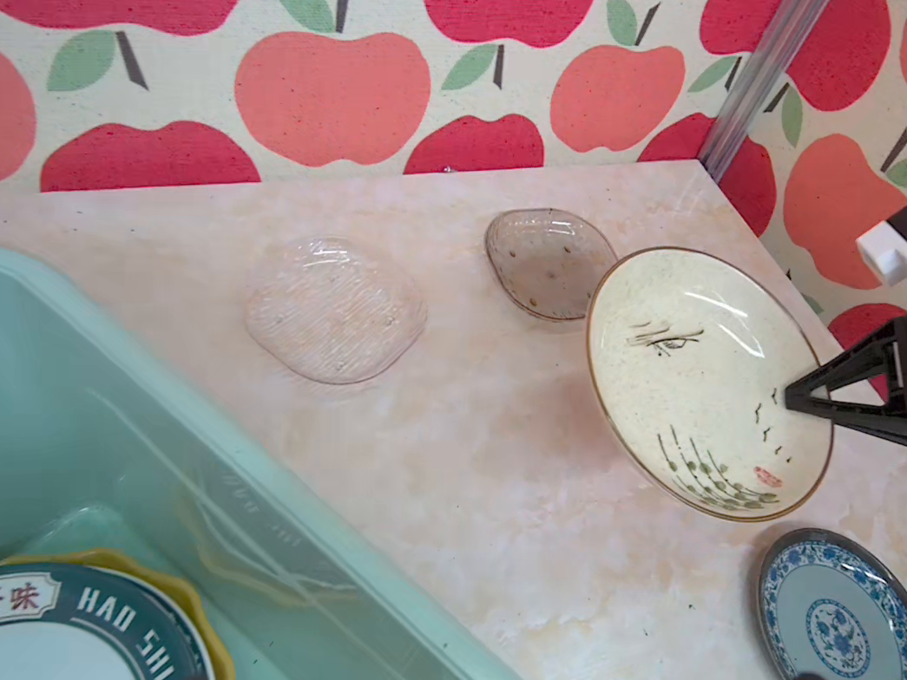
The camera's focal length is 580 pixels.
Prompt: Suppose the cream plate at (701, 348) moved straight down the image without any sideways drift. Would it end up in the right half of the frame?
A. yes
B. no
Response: A.

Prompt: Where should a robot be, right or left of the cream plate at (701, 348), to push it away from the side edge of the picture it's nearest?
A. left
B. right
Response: B.

